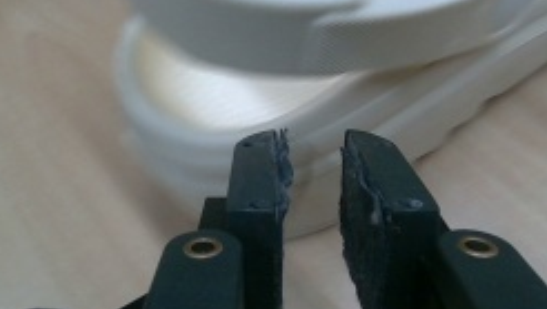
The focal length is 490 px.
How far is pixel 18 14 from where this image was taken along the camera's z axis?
0.744ft

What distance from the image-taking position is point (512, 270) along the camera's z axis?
0.07 metres

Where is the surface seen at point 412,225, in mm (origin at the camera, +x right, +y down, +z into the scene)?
(21, 11, 73)

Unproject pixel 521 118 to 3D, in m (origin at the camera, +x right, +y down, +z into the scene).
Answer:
(0.086, -0.012, 0.167)

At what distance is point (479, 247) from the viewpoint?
0.07m

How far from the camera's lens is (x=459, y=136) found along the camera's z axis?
0.17 meters

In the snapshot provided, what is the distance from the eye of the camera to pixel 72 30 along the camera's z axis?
21.6cm

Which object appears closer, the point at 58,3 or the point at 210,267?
the point at 210,267

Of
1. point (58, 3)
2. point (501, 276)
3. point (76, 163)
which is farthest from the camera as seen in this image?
point (58, 3)

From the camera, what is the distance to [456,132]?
167 mm

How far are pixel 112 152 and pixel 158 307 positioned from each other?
0.13 m

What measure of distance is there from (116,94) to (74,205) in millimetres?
49

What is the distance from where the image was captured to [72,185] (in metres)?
0.17

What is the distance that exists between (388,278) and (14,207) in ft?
0.48

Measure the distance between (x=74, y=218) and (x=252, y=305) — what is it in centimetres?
11.1

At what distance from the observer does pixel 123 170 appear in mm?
174

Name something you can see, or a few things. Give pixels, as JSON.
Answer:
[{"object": "heel strap", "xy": [270, 18]}]

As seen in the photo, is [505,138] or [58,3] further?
[58,3]
